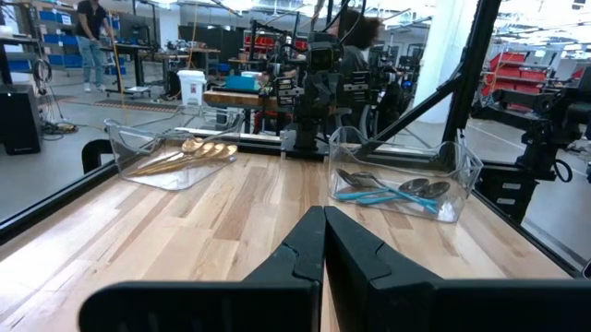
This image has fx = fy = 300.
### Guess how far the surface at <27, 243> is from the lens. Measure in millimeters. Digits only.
364

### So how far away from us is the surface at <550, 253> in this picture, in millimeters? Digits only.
442

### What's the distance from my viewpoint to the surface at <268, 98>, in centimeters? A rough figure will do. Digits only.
175

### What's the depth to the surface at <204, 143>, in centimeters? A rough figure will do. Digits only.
73

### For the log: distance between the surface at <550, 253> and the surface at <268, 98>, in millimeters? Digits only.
1517

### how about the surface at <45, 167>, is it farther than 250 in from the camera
no

